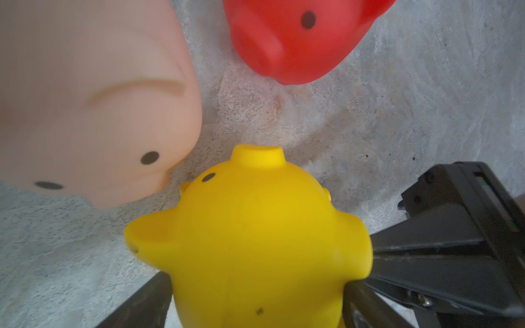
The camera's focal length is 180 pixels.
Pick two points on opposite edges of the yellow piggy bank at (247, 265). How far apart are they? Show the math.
True size ~ 8.5 cm
Edge pixels: (179, 315), (332, 205)
Size in pixels = sqrt((332 - 179)**2 + (315 - 205)**2) = 188 px
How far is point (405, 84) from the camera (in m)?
0.214
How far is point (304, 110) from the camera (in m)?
0.179
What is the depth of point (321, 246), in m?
0.076
